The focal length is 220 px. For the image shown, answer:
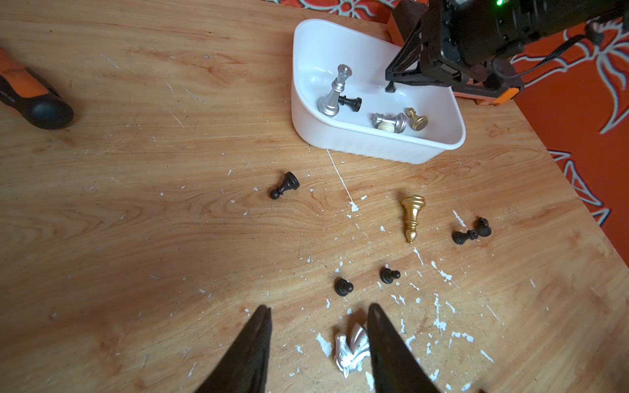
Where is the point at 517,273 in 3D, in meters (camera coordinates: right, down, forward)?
(0.293, 0.115, 0.323)

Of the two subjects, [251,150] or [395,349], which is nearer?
[395,349]

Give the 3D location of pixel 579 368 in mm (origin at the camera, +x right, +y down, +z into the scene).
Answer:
(348, 224, 293)

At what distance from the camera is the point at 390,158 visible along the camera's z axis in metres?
0.309

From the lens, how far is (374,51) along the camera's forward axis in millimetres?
330

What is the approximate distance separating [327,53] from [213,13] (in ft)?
0.578

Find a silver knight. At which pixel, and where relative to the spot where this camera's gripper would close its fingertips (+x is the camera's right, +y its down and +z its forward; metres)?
[347,358], offset (0.027, 0.092, 0.104)

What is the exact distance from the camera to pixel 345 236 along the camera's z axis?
25.6 cm

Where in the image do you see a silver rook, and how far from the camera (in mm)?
[390, 120], 330 mm

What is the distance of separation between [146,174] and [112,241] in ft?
0.204

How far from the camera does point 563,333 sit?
30.8 centimetres

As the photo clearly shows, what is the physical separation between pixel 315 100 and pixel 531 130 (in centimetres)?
53.9

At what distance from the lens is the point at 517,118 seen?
0.515 m

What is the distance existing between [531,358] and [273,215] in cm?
36.2

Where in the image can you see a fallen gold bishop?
(412, 218)

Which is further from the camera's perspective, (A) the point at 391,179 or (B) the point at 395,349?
(A) the point at 391,179

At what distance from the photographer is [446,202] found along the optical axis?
332 millimetres

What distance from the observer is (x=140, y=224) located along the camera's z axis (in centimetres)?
19.5

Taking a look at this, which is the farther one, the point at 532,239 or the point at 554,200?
the point at 554,200

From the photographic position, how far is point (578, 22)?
17.1cm
